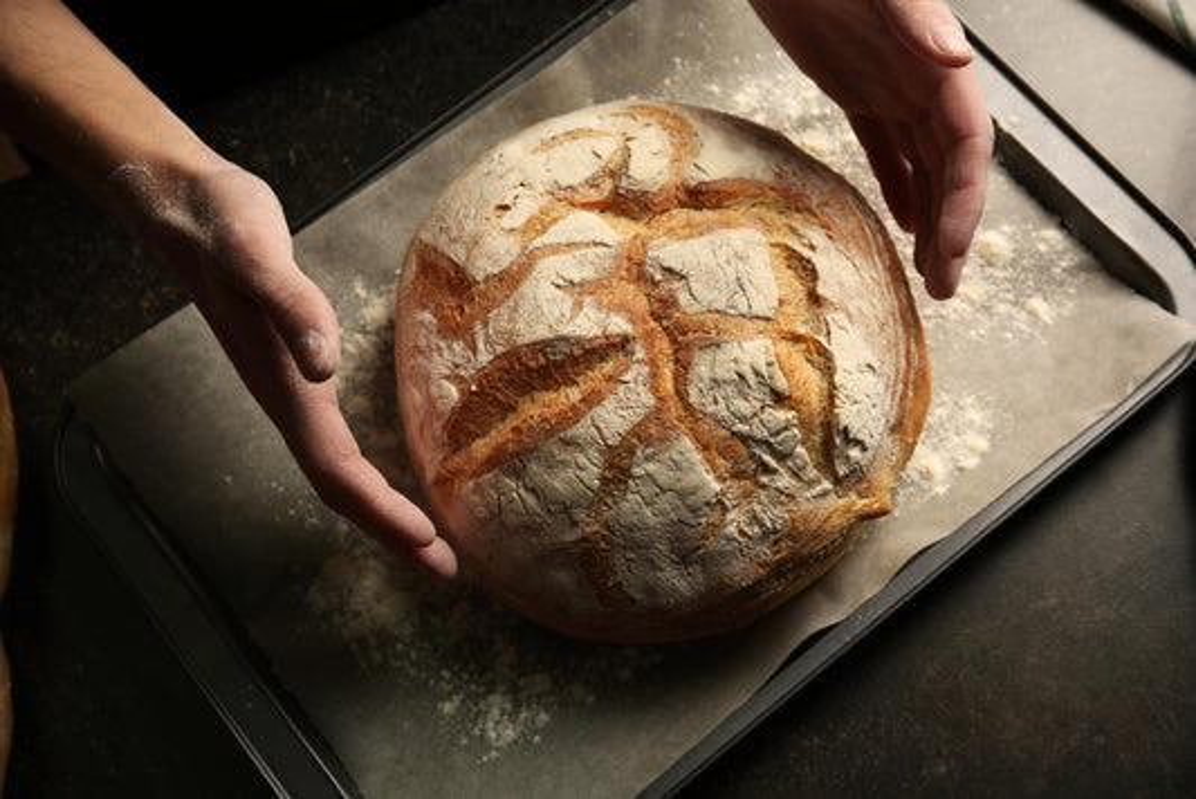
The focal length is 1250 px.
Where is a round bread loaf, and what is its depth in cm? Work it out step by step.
Location: (656, 371)
Edges: (615, 106), (692, 636)
Size in pixels = √((692 - 615)² + (636 - 106)²) = 536 px
Actual size ≈ 23.5 cm
Distance from the camera = focal length × actual size / size in pixels = 1250 × 23.5 / 536 = 54.8 cm
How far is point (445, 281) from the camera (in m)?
0.58
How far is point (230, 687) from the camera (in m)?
0.63
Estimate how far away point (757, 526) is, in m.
0.54
